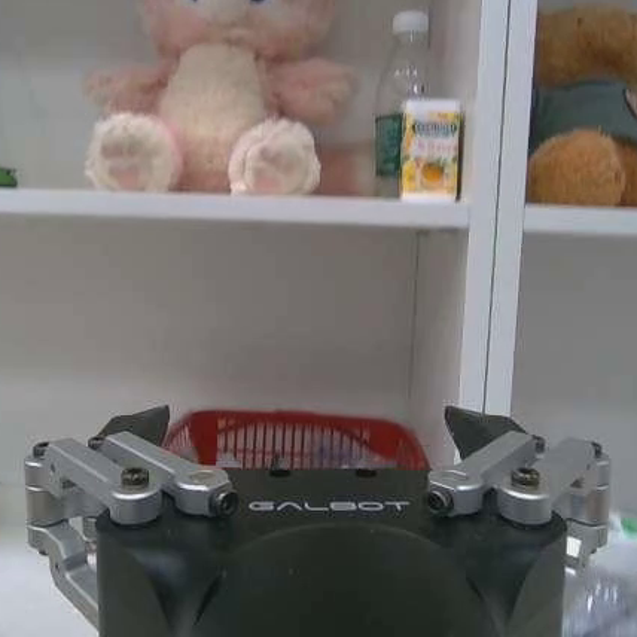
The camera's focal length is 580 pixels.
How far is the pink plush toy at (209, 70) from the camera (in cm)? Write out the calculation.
Actual size: about 20.8 cm
Edges: (129, 68), (350, 74)
Apparent size = sqrt((350 - 129)^2 + (74 - 68)^2) = 221 px
Depth = focal length * actual size / apparent size = 580 * 20.8 / 221 = 54.6 cm
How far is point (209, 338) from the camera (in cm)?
68.7
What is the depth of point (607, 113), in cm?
51.6
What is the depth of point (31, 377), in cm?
70.9
